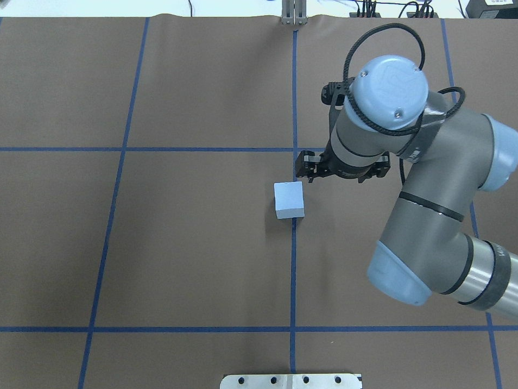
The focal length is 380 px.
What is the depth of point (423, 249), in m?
0.403
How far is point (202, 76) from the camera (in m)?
0.973
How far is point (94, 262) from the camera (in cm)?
79.7
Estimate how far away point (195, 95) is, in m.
0.948
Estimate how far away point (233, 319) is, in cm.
76.3
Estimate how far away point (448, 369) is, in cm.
73.4
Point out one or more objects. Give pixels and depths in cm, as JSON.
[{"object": "metal plate at bottom", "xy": [228, 382], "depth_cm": 70.9}, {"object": "black cables at top", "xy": [365, 9], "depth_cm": 112.6}, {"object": "black device", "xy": [476, 9], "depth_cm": 115.0}]
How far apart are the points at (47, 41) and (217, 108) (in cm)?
49.8
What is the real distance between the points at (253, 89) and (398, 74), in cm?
63.9
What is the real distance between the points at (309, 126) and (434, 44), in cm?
42.4
